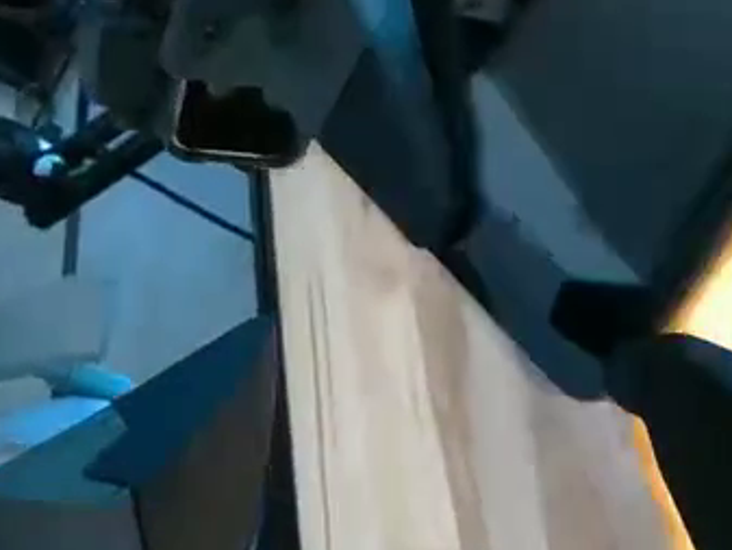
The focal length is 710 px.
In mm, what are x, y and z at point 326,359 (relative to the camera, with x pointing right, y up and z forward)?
(-23, -50, 430)

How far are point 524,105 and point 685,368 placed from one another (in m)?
0.056

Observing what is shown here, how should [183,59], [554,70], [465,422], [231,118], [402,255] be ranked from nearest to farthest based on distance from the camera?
[554,70] → [183,59] → [231,118] → [465,422] → [402,255]

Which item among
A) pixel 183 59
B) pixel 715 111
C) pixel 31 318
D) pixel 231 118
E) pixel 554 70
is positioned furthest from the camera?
pixel 31 318

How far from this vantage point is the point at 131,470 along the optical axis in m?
0.064

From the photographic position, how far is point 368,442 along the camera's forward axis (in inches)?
15.47

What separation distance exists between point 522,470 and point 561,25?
258 mm

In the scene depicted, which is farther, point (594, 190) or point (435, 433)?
point (435, 433)

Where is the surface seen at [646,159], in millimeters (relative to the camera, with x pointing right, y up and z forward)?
(40, 17, 98)

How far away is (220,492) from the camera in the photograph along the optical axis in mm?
82

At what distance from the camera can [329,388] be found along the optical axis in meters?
0.422

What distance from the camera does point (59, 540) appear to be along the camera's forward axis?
5.2 centimetres

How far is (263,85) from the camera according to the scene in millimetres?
153

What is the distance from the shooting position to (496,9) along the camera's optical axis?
13.4 centimetres

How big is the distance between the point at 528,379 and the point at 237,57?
0.244 m

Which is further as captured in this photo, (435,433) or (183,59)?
(435,433)

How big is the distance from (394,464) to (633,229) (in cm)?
29.9

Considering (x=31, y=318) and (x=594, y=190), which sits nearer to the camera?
(x=594, y=190)

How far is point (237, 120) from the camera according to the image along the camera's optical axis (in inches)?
8.10

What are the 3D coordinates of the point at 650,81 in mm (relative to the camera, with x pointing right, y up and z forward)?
(42, 29, 100)

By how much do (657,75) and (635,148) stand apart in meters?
0.011

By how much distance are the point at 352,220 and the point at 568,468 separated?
0.210 meters

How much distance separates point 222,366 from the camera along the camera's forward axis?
0.286 feet
